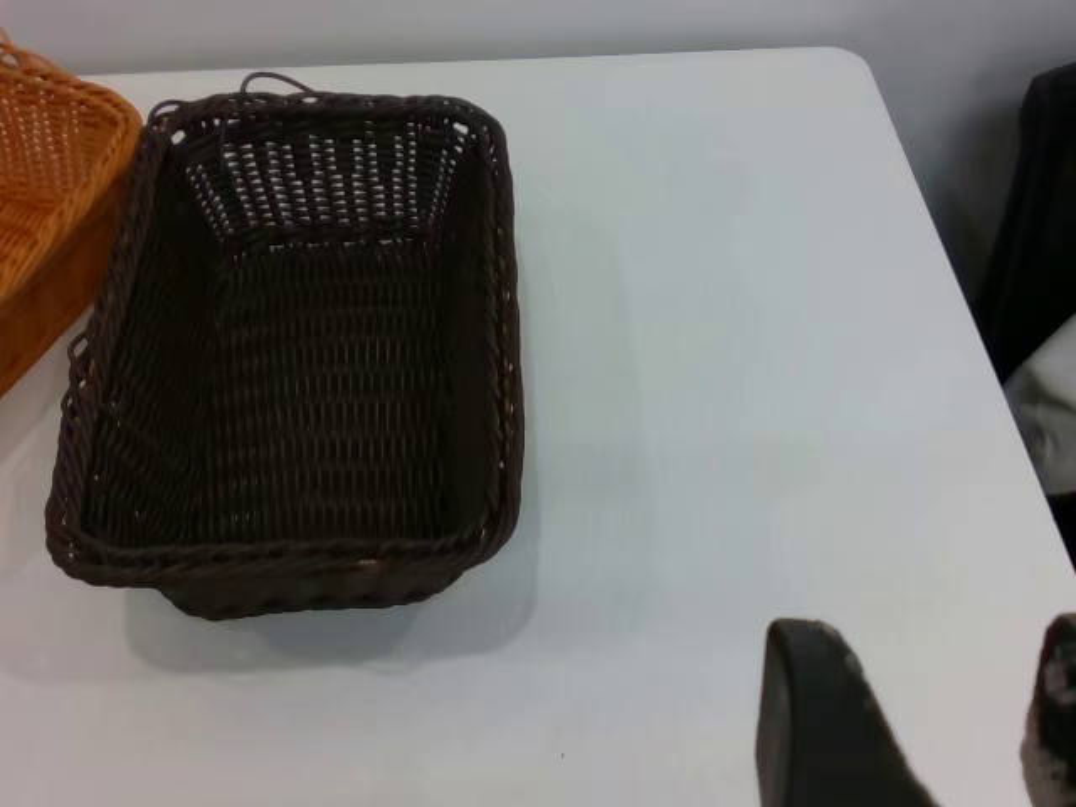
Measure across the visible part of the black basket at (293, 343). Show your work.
Real span: about 20.5 cm
Opposite edges: (87, 325), (522, 384)
Apparent span = sqrt((522 - 87)^2 + (384 - 325)^2) = 439 px
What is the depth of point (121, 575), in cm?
41.7
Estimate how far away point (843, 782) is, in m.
0.088
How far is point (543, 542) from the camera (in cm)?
51.6
